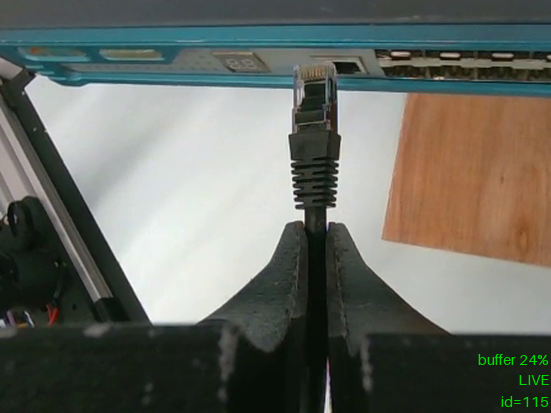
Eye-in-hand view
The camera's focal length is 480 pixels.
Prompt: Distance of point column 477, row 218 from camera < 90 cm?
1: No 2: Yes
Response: 2

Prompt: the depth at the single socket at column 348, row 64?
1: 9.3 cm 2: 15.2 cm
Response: 2

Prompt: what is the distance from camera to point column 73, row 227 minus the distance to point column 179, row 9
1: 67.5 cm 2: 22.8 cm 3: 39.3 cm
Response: 3

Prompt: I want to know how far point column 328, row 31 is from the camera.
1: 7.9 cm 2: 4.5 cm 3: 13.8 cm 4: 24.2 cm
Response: 3

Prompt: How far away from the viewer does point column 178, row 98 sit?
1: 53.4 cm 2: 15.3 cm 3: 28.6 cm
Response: 1

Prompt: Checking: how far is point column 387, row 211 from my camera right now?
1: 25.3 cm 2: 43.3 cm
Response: 2

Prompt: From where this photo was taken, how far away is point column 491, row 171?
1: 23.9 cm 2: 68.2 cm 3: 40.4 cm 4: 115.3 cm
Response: 3

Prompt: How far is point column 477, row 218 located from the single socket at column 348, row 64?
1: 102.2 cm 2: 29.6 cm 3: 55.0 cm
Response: 2

